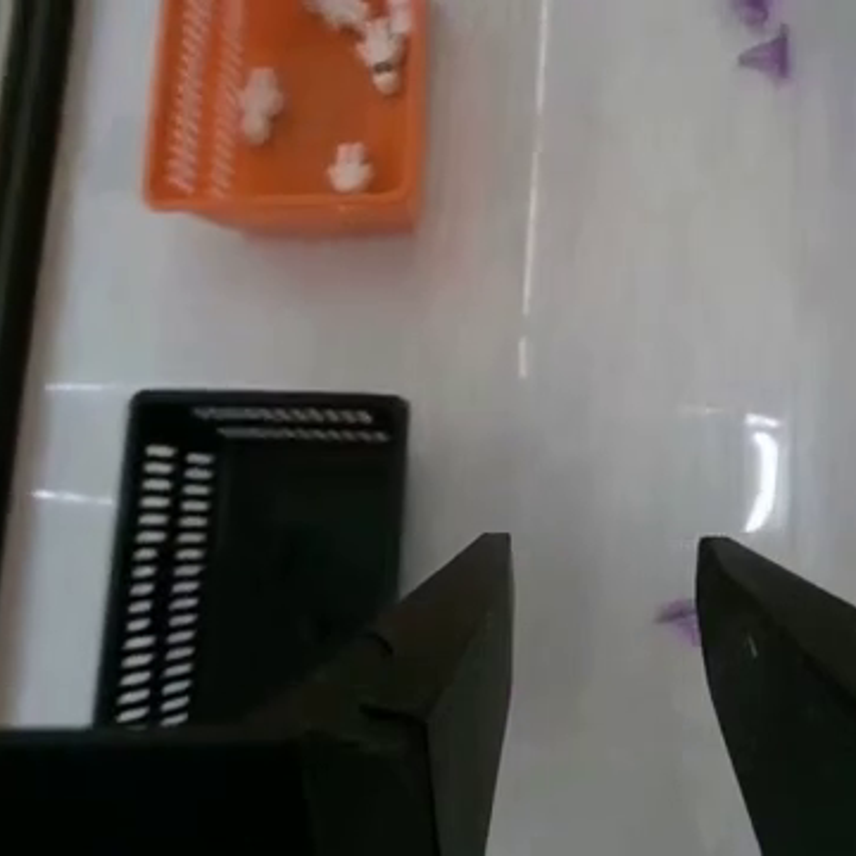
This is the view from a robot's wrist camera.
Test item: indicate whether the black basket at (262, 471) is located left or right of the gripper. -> From what I can see, left.
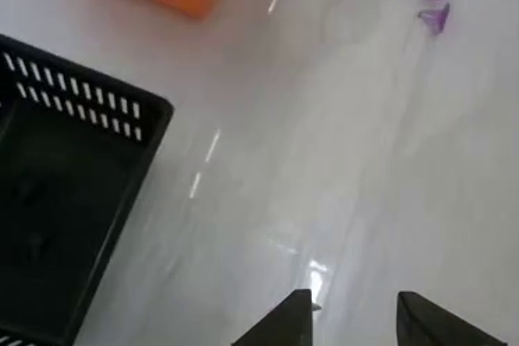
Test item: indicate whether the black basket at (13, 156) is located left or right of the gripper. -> From what I can see, left.
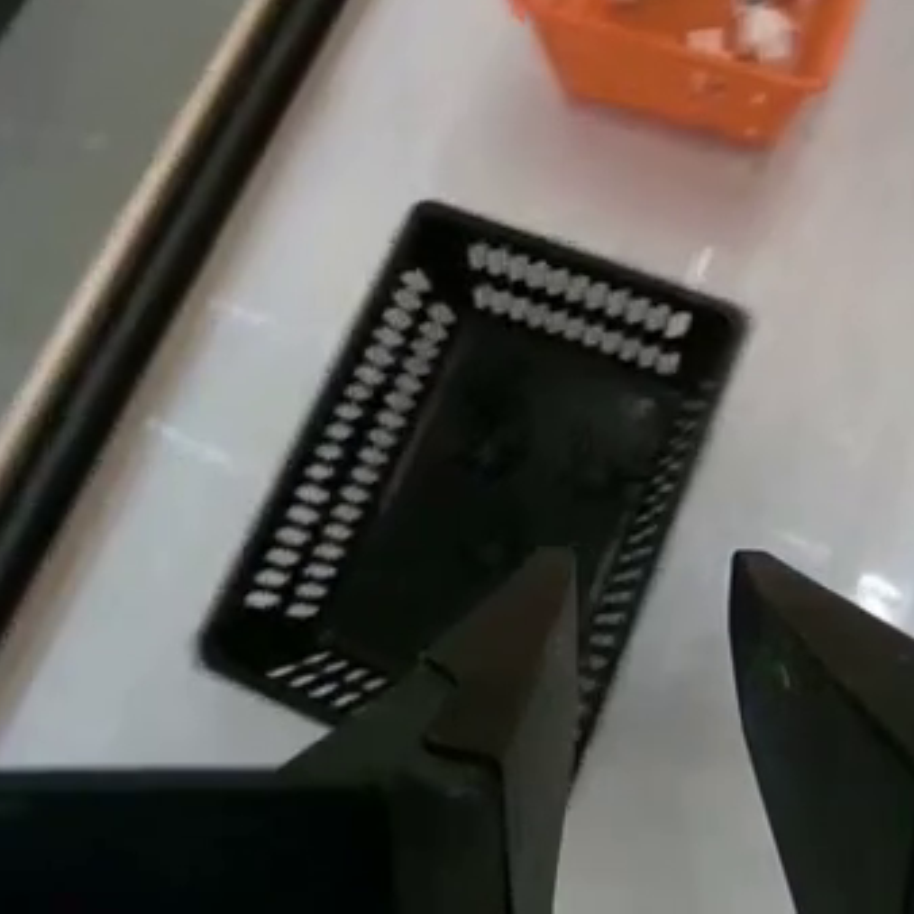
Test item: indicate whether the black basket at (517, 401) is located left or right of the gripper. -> From what I can see, left.
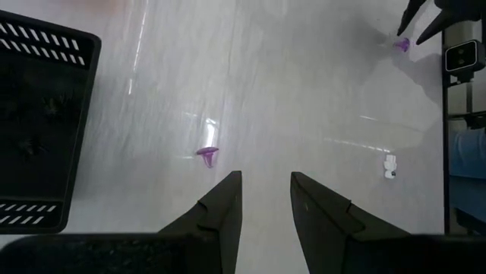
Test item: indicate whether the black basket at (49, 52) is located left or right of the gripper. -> From what I can see, left.
